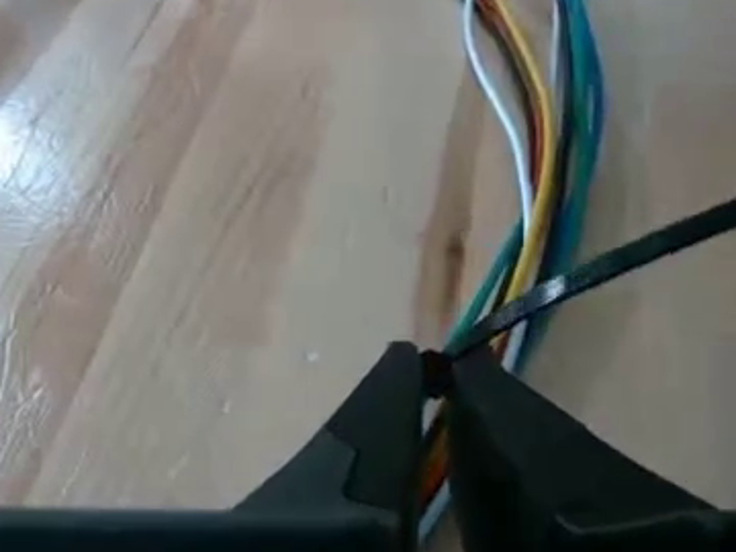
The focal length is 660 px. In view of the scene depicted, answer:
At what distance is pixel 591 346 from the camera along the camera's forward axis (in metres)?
0.138

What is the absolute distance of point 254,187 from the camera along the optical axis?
18.8cm

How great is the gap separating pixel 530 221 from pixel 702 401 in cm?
5.4

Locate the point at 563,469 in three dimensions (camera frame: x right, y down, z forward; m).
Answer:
(0.019, 0.019, 0.066)

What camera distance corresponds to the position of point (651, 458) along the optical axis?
0.403 ft

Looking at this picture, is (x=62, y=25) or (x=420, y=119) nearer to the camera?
(x=420, y=119)

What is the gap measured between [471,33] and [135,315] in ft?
0.437

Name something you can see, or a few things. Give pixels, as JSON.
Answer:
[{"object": "cables", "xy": [526, 131]}, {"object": "black zip tie", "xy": [728, 213]}]

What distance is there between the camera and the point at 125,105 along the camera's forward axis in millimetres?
226

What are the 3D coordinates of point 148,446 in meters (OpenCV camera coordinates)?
(-0.048, 0.037, 0.146)

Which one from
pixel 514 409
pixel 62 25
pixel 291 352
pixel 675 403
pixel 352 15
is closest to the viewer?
pixel 514 409

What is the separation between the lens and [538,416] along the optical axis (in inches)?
3.10

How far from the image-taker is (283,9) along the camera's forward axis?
0.243 metres

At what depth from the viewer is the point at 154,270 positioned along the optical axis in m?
0.177

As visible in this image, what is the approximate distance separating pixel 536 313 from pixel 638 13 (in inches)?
4.52

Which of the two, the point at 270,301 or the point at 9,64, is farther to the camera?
the point at 9,64

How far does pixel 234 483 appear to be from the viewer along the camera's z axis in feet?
0.449
